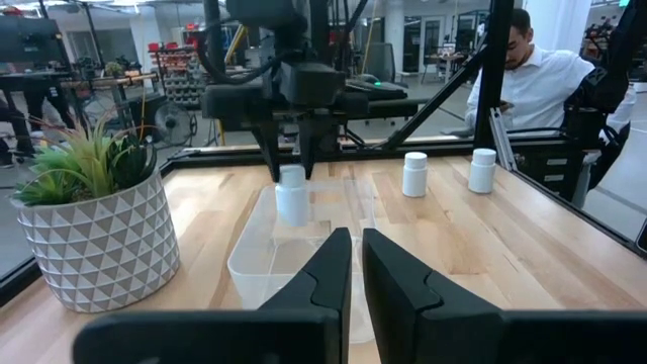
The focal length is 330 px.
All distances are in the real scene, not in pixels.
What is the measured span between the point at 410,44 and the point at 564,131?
364.5cm

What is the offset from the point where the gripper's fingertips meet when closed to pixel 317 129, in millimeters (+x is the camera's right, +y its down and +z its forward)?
(-20, -85, 281)

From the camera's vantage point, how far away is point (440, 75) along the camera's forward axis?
13.466ft

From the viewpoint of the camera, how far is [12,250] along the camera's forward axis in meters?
2.04

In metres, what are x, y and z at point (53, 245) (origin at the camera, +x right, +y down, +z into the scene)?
(-0.270, 0.059, 0.320)

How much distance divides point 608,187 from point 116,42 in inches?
195.00

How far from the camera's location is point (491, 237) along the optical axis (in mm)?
451

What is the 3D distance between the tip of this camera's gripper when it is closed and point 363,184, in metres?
0.52

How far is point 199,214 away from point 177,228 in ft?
0.15

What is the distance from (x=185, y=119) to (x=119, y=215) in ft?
13.07

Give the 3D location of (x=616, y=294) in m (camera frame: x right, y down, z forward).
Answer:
(0.310, 0.117, 0.346)

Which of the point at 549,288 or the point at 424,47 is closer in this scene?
the point at 549,288

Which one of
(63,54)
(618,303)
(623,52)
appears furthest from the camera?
(63,54)

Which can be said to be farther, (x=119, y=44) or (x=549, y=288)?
(x=119, y=44)

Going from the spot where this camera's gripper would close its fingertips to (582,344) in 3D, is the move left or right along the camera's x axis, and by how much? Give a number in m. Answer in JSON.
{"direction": "right", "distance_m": 0.018}

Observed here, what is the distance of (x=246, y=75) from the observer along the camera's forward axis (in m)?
0.34

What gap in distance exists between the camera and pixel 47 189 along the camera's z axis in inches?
12.75

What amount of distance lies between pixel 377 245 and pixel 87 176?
0.35 metres

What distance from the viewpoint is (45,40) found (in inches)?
125.64

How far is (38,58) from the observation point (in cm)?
319.9

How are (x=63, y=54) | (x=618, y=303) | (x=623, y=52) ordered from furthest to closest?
(x=63, y=54) > (x=623, y=52) > (x=618, y=303)

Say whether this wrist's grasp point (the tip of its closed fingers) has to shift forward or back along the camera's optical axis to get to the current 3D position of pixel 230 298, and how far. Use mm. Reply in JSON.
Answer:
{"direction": "forward", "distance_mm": 259}

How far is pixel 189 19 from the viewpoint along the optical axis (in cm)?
406.8

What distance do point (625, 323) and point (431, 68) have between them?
14.881 ft

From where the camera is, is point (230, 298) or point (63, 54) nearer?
point (230, 298)

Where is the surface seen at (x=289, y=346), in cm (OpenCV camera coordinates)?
(-0.4, 1.8, 3.6)

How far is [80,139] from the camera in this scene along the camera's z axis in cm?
32.9
